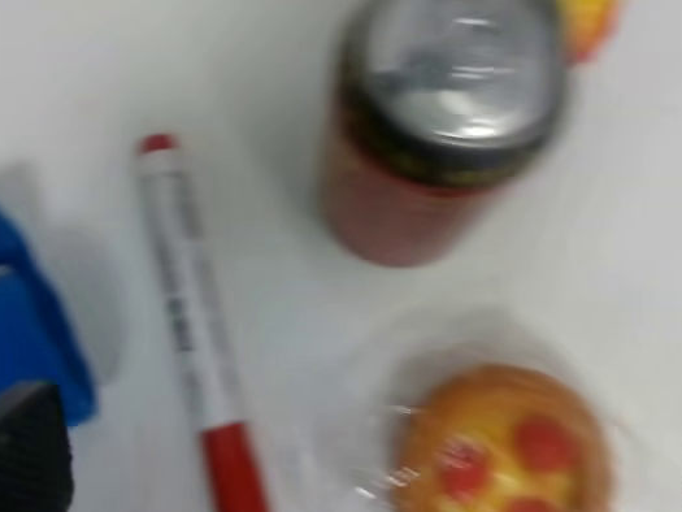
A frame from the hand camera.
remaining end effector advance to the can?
~8.5 centimetres

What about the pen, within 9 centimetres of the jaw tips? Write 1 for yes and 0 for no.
0

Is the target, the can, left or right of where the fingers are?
right

